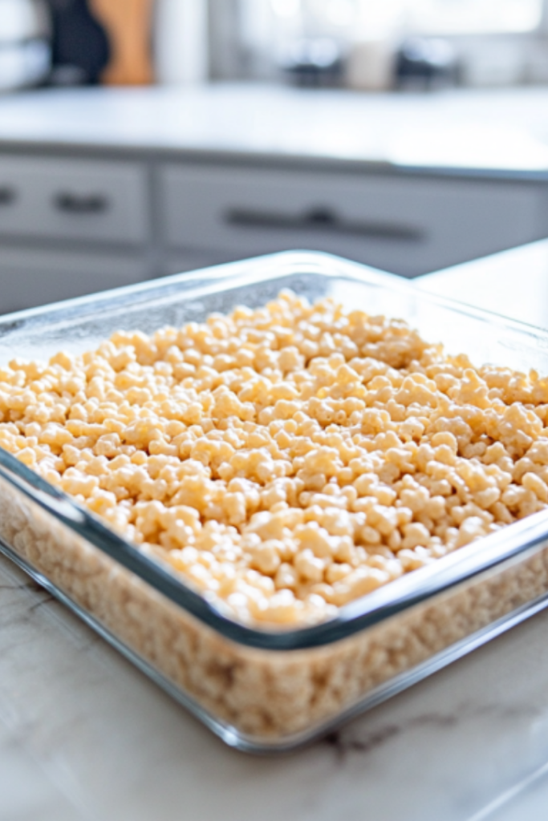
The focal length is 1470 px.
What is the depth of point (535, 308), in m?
1.354
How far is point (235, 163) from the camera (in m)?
1.792
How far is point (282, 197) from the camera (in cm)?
178.6
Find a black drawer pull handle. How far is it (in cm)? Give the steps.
Pixel: (322, 224)
Opposite edges: (226, 214), (423, 232)
Apparent span = sqrt((423 - 226)^2 + (232 - 214)^2) = 198 px
Real span: about 24.0 cm
Depth = focal length * real span / apparent span = 1470 * 24.0 / 198 = 178.2 cm
